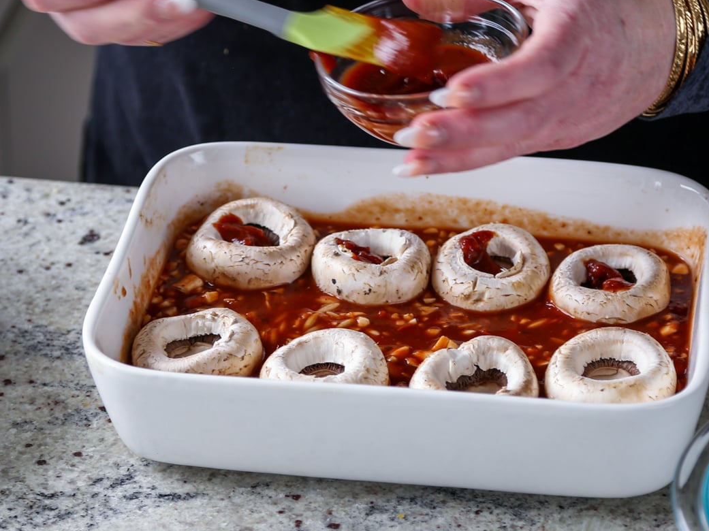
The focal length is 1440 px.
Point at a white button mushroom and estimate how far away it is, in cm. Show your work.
Position in the image: (611, 367)
Endpoints: (546, 369), (673, 366)
Size in pixels = √((673 - 546)² + (369 - 366)²) = 127 px
True size ≈ 5.8 cm
Depth = focal length × true size / size in pixels = 1440 × 5.8 / 127 = 65.8 cm
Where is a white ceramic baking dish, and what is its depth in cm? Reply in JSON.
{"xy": [401, 412], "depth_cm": 59.2}
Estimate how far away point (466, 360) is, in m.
0.657
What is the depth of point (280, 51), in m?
0.823
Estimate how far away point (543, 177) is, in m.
0.756
